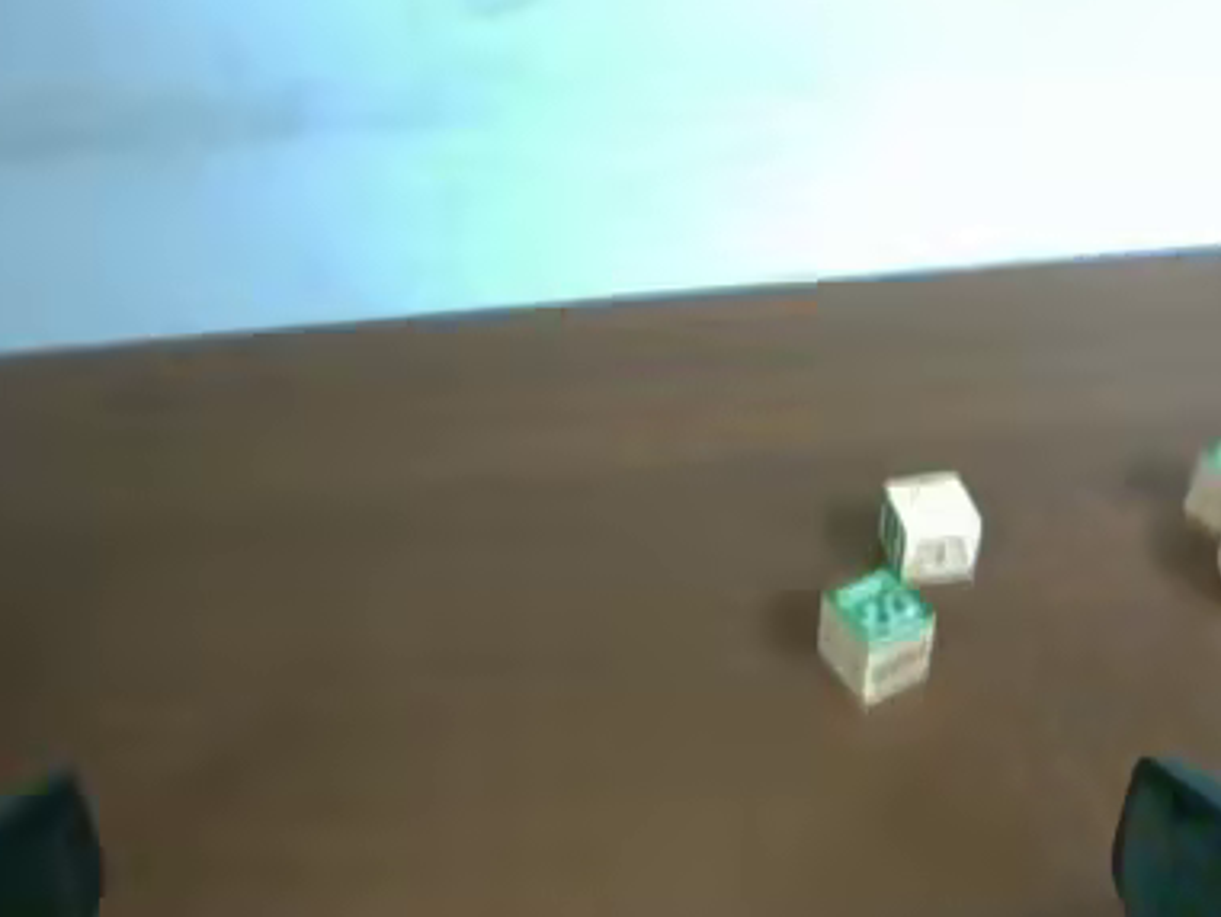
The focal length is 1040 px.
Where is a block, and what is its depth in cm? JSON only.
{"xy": [873, 610], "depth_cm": 37.2}
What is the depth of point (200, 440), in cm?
53.4
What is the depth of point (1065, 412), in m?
0.497
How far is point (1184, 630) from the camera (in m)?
0.392
